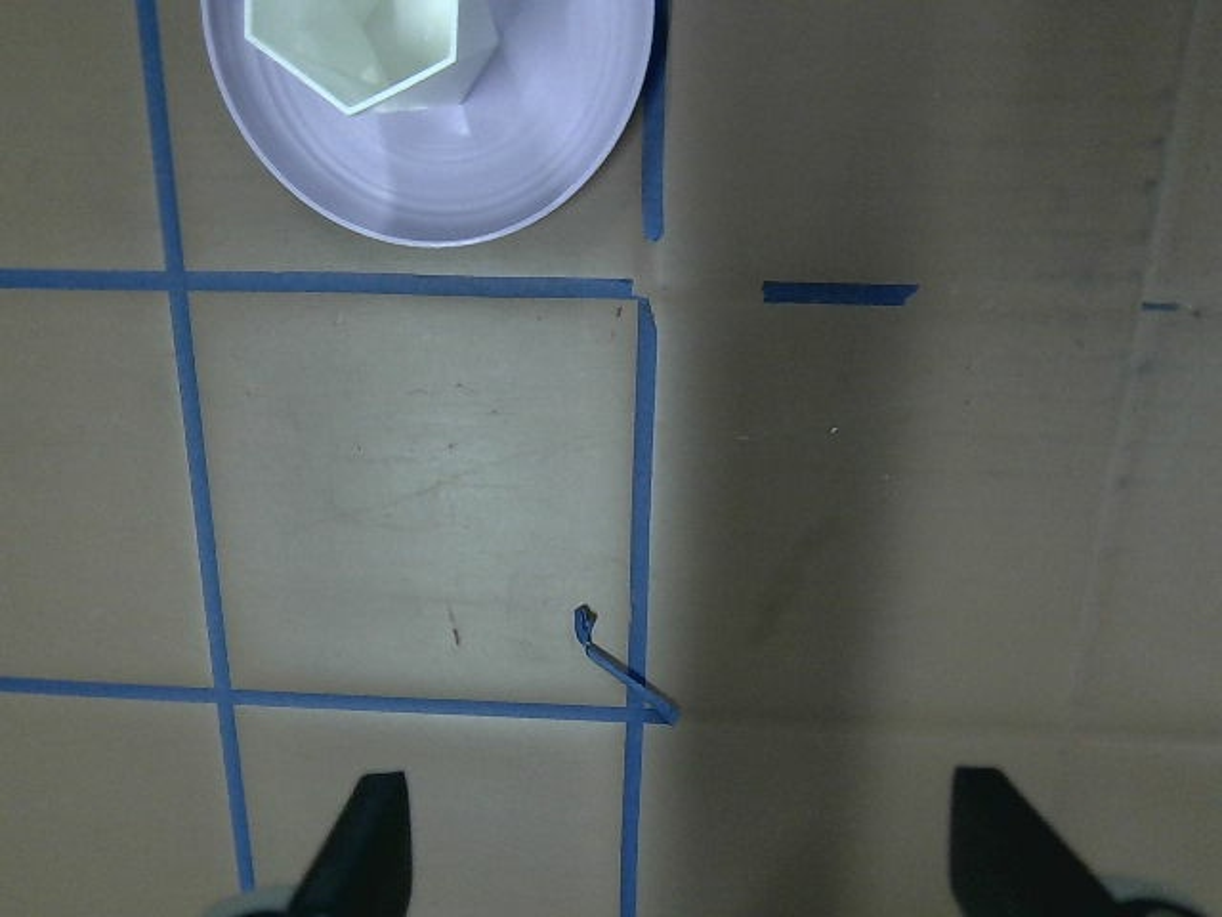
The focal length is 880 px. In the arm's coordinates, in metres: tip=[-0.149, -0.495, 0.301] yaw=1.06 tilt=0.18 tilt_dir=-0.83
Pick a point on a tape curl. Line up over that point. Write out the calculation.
Tape curl: at (621, 669)
Going straight down, the gripper lands at: (674, 409)
Error right in the picture: about -0.028 m
Error up in the picture: about -0.150 m
Picture right, in the arm's axes = (cos(yaw), sin(yaw)) = (cos(1.06), sin(1.06)) = (0.489, 0.872)
Picture up, in the arm's axes = (-sin(yaw), cos(yaw)) = (-0.872, 0.489)
Move = error right * picture right + error up * picture up = -0.028 * (0.489, 0.872) + (-0.150) * (-0.872, 0.489) = (0.117, -0.098) m
Target = tip + move = (-0.149, -0.495) + (0.117, -0.098) = (-0.032, -0.593) m
Length of the move = sqrt(0.117^2 + (-0.098)^2) = 0.153 m
Lined up before moving (within 0.02 m)? 0.153 >= 0.02, so no
